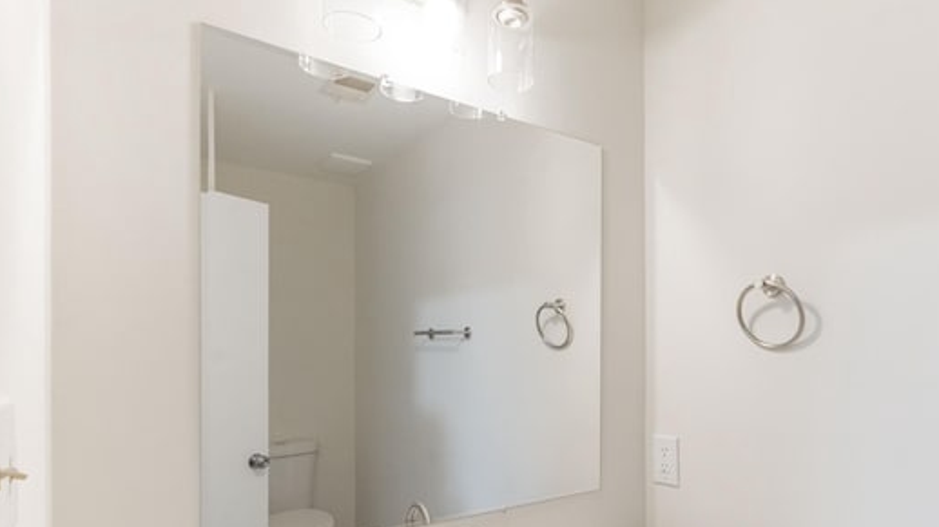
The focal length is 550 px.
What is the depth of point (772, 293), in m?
1.25
